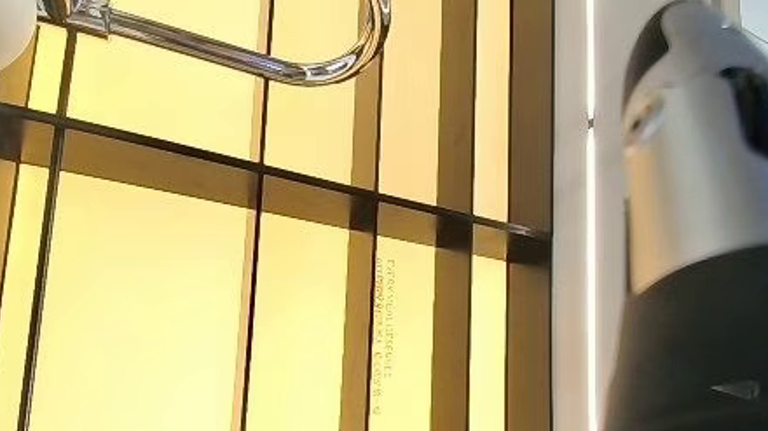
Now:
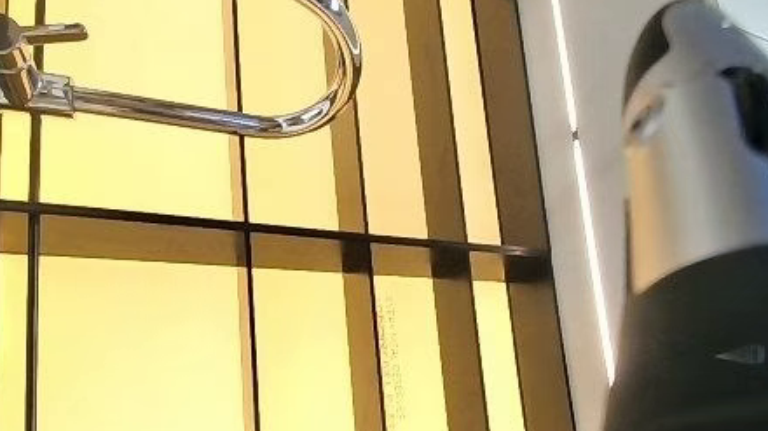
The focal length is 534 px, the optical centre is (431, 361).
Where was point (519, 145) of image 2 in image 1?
[536, 127]
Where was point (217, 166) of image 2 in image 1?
[239, 105]
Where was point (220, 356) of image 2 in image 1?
[221, 291]
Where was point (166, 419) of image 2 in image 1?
[163, 343]
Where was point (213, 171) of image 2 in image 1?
[235, 109]
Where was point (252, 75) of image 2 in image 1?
[283, 19]
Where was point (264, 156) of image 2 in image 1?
[286, 100]
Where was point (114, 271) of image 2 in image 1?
[128, 194]
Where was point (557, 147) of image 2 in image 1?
[573, 132]
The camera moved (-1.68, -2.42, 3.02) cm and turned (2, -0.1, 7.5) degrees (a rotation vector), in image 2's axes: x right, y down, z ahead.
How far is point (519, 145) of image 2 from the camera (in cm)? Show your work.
Same point in image 1: (536, 127)
Lens distortion: small
Without the rotation = (536, 127) rotated by (-2, 0.1, -7.5) degrees = (506, 137)
Parallax in x = 506 - 519 = -13 px
Pixels from centre = 506 - 431 = 75 px
Depth = (focal length × move right - pixels from centre × move ahead) / parallax = (534 × (-1.68) - 75 × 3.02) / (-13) = (-897.12 - 226.5) / (-13) = -1123.62 / (-13) = 86.4 cm
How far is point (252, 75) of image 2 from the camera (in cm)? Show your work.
Same point in image 1: (283, 19)
Lens distortion: small
Without the rotation = (283, 19) rotated by (-2, 0.1, -7.5) degrees = (246, 66)
Parallax in y = 66 - 75 = -9 px, too small to triangulate
Depth ≈ 73.3 cm
